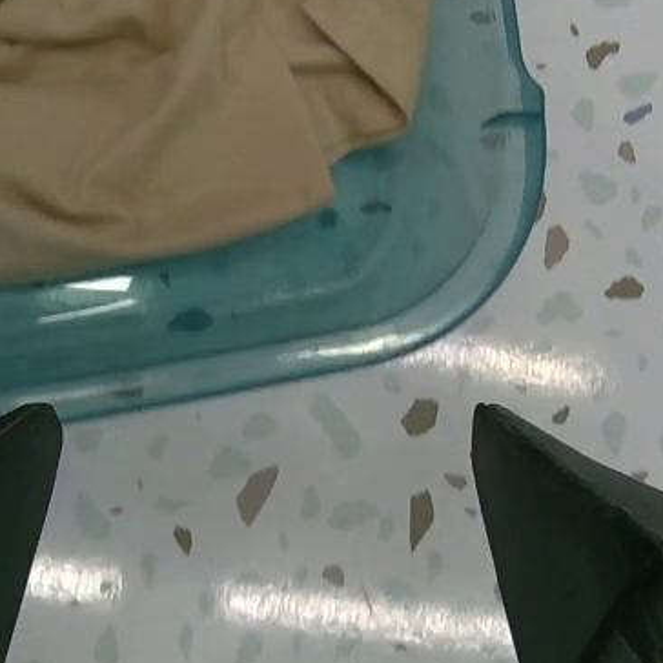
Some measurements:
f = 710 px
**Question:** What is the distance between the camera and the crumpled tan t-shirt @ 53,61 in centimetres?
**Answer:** 26.8

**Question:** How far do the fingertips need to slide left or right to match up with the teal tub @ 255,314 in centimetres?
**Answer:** 1.1 left

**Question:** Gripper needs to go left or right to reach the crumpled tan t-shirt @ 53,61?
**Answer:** left

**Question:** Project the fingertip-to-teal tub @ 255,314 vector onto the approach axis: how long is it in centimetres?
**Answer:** 12.2

